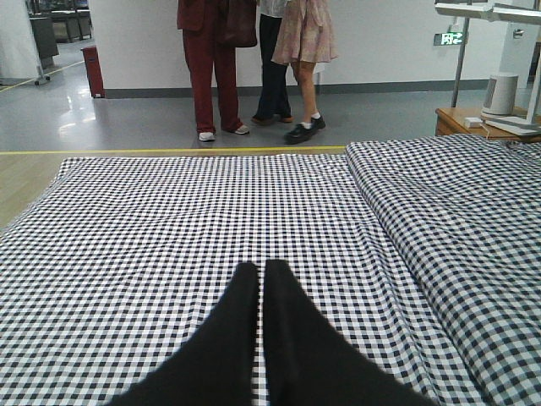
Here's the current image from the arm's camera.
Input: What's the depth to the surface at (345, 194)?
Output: 121.7 cm
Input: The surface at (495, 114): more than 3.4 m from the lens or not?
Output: no
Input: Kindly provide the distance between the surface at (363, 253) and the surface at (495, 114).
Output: 132.4 cm
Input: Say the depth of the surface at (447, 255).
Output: 79.6 cm
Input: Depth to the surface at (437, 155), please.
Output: 126.8 cm
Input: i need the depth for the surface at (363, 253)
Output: 94.0 cm
